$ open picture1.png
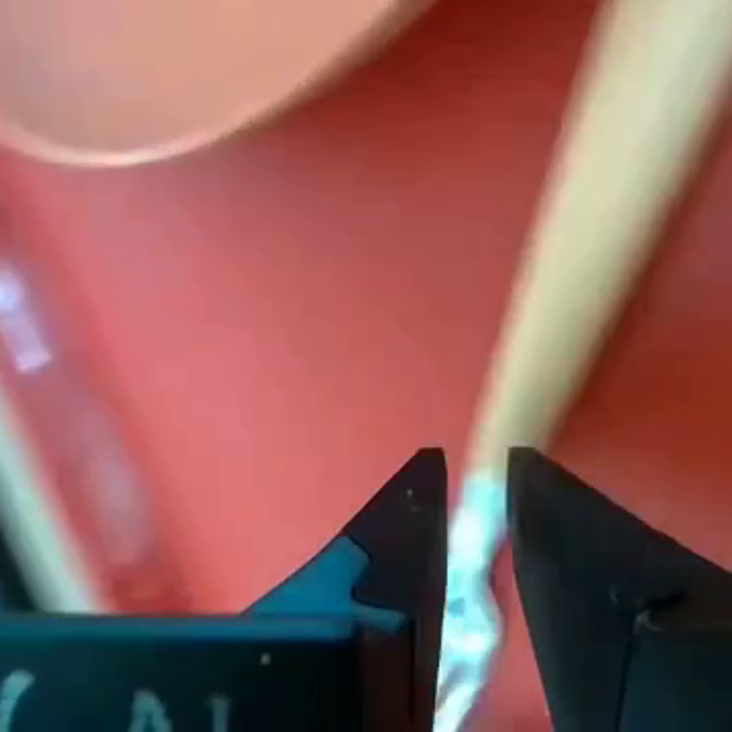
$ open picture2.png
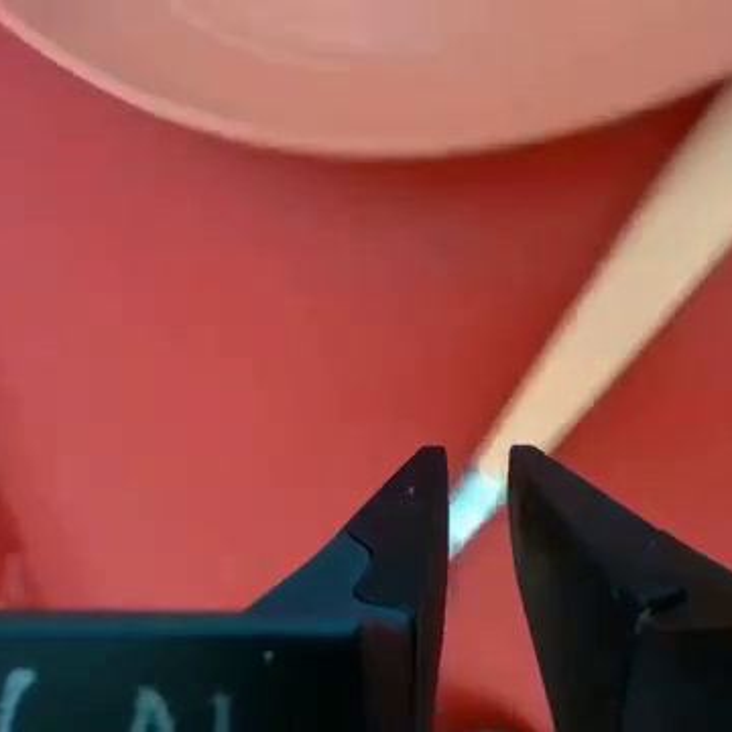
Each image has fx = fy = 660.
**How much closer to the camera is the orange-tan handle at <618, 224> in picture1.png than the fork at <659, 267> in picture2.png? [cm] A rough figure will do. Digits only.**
3

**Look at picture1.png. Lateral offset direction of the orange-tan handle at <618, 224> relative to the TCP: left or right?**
right

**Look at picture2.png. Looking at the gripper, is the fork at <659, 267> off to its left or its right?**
right

